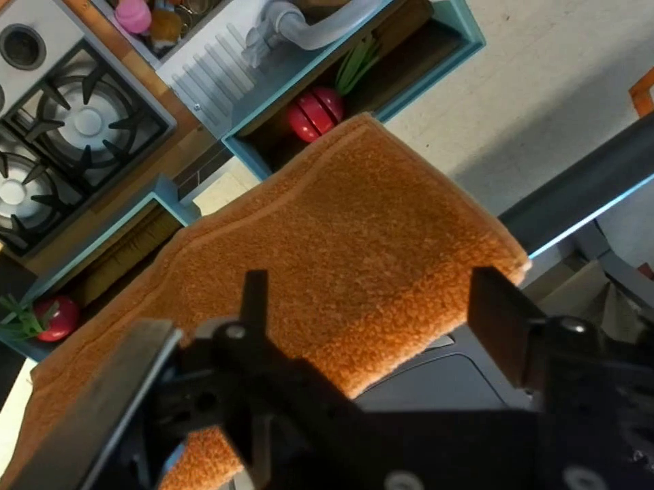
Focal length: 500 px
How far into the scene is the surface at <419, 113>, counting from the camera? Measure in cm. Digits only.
132.3
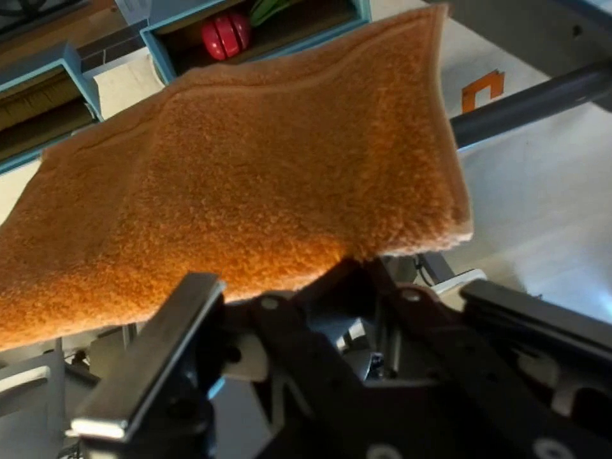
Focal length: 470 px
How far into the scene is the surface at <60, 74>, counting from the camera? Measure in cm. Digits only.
55.3
